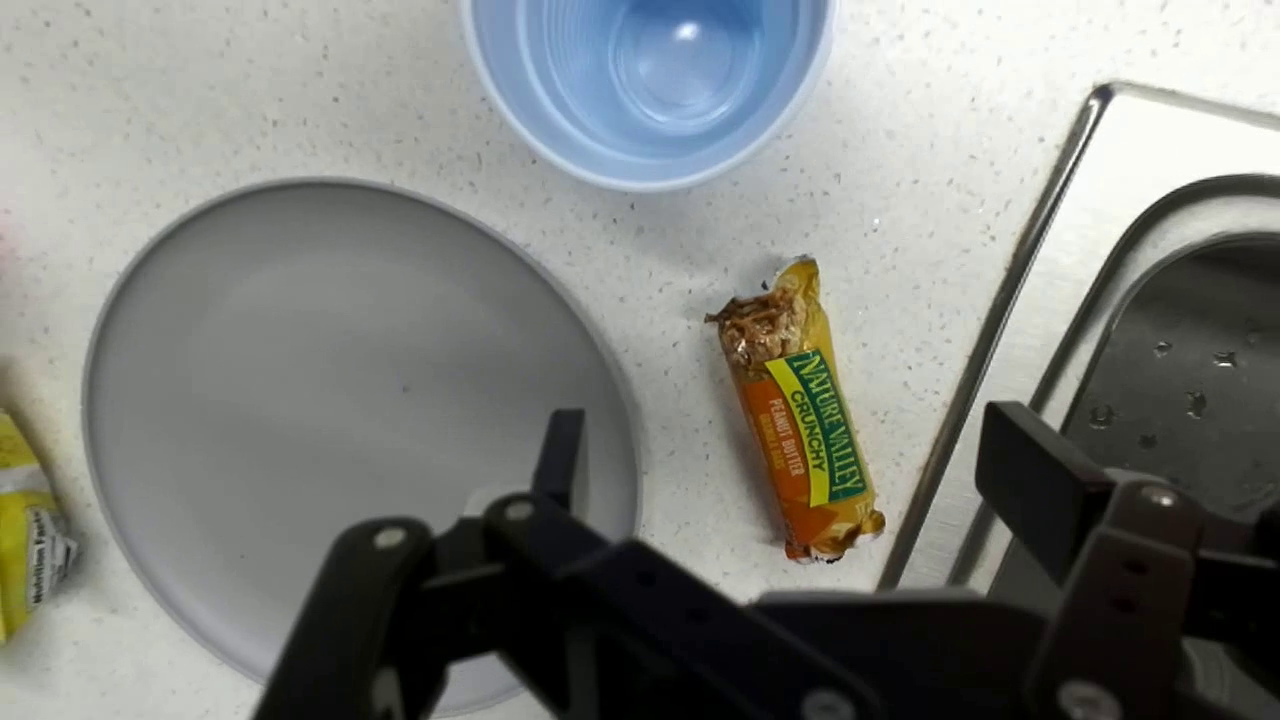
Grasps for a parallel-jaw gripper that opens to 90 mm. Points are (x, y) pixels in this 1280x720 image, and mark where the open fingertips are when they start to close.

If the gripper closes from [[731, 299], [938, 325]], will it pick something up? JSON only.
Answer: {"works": false, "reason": "finger_hits_object"}

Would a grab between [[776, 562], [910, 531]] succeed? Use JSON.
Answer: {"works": false, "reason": "slips"}

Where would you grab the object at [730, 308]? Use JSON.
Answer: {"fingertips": [[730, 431], [867, 390]]}

